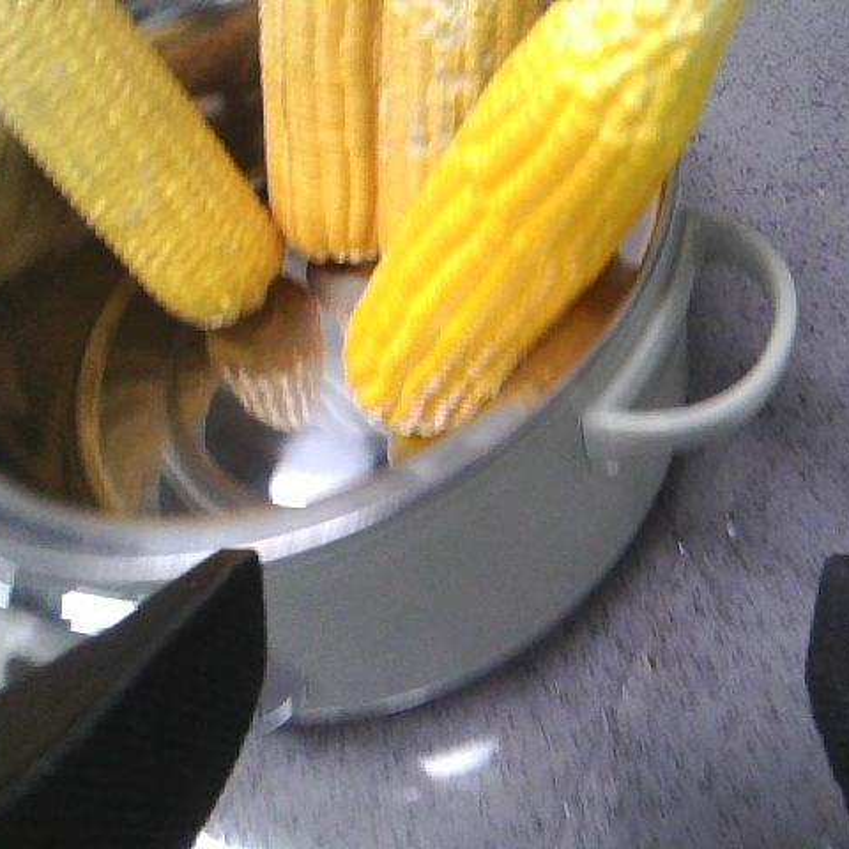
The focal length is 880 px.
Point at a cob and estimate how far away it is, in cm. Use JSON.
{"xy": [579, 124], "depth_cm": 16.8}
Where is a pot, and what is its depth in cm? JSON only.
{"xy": [418, 558], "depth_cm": 20.6}
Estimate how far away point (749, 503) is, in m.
0.324
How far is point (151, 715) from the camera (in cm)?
8.7
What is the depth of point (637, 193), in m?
0.183
